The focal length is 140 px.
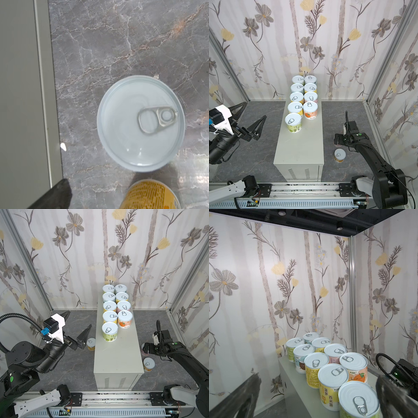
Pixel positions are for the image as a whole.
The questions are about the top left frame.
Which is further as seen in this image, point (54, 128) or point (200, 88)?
point (54, 128)

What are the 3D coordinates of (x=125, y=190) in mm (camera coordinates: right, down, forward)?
(29, 109, 192)

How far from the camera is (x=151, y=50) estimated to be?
168mm

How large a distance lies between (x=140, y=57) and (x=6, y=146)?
171 mm

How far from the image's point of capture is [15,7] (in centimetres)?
19.5

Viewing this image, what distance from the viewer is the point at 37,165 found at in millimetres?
206

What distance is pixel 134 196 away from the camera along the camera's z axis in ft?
0.503

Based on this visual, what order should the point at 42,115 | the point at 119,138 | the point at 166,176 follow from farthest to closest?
the point at 42,115, the point at 166,176, the point at 119,138

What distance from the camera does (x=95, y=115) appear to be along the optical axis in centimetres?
20.7

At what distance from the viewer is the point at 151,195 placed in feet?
0.481

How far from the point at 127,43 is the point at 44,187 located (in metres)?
0.204

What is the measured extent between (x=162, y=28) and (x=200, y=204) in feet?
0.667

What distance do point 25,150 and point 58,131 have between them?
0.162ft

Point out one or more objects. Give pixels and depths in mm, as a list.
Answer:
- yellow-labelled can (149, 205): 134 mm
- white-lidded can (140, 124): 119 mm

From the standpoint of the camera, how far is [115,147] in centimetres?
13.0

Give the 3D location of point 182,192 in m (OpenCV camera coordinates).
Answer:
(0.094, 0.101, 0.157)

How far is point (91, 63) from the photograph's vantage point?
206mm

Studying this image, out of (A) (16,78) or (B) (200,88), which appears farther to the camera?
(A) (16,78)
